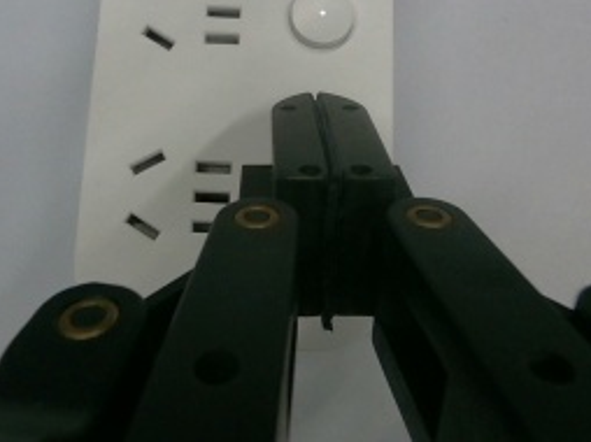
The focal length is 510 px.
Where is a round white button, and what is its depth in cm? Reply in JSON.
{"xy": [322, 15], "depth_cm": 11.9}
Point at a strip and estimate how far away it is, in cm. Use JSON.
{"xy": [171, 80], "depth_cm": 11.7}
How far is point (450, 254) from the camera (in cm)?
6.8
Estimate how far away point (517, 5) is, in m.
0.153
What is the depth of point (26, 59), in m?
0.147
